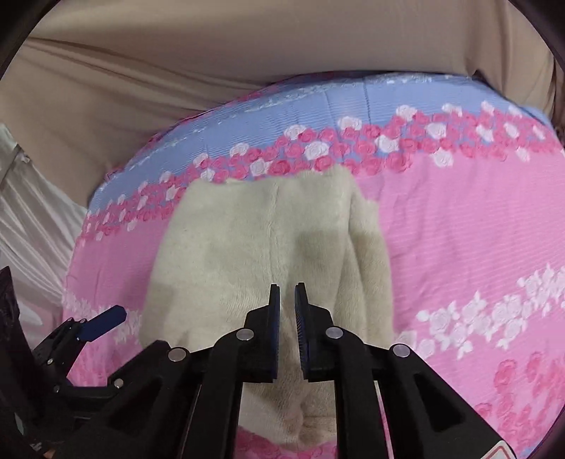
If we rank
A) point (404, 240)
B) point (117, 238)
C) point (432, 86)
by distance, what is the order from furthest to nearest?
point (117, 238), point (432, 86), point (404, 240)

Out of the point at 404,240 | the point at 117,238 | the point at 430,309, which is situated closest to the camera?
the point at 430,309

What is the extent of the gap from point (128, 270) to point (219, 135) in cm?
34.0

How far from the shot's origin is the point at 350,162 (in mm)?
284

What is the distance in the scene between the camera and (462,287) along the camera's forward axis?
0.171m

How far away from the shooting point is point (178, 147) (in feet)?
1.525

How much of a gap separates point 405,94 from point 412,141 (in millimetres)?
127

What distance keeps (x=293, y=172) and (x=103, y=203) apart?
26.25 inches

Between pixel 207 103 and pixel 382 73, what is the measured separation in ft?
1.510

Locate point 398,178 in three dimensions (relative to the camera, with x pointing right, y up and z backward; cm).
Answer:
(14.6, 7.5, -24.8)

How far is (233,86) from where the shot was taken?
449 millimetres

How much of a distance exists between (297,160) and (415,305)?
25.2cm

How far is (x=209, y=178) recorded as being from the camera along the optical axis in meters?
0.361

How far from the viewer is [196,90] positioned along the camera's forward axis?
1.450 feet

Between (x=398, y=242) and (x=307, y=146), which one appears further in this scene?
(x=307, y=146)

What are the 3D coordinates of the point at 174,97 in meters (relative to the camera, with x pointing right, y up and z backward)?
(-0.307, 0.387, -0.454)

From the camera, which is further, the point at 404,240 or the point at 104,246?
the point at 104,246

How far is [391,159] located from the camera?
0.262 m

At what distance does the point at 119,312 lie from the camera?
0.531 ft

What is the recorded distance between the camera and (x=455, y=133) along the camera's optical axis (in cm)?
23.2

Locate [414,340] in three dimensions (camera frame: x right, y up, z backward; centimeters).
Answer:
(12.8, -10.4, -17.1)

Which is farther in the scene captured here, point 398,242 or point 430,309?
point 398,242

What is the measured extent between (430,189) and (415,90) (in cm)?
22.8
